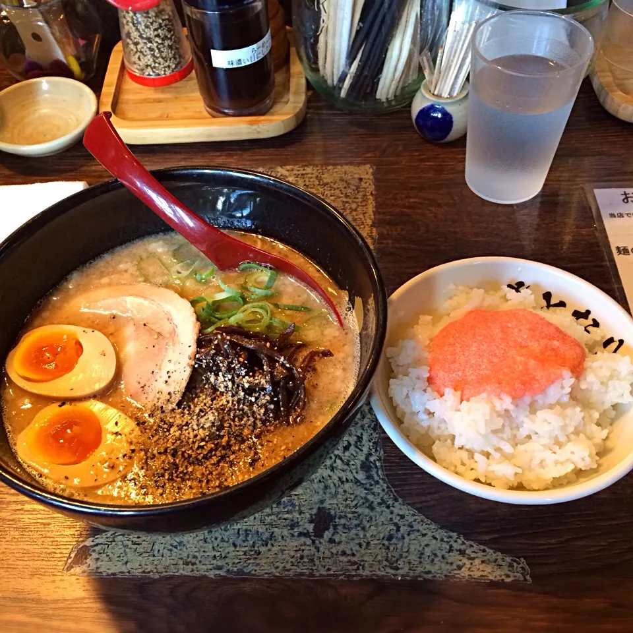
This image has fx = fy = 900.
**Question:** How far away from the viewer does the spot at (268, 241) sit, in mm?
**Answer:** 547 mm

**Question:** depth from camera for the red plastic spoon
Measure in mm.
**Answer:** 507 mm

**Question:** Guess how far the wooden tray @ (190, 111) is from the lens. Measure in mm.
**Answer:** 662 mm

